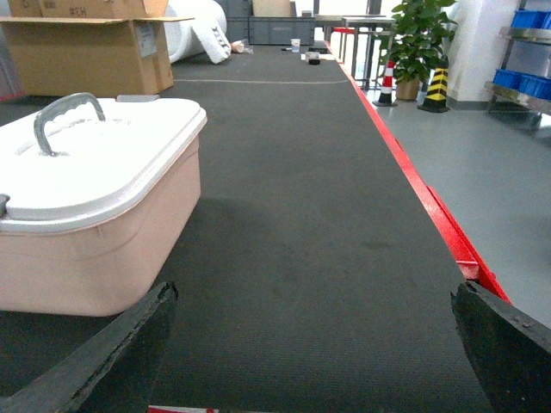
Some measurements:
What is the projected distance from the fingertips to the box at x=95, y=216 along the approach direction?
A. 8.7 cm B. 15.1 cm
B.
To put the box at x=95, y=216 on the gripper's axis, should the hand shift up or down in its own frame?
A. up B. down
B.
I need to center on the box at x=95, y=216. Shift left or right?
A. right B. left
B.
